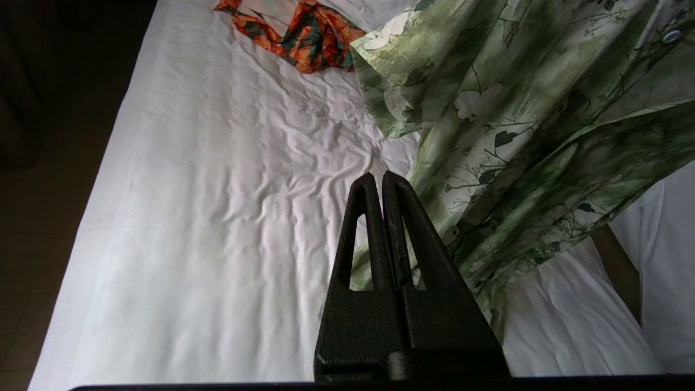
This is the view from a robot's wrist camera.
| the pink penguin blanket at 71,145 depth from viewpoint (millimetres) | Pink penguin blanket not visible |
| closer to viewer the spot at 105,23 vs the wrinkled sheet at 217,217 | wrinkled sheet at 217,217 |
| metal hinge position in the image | No metal hinge in view |
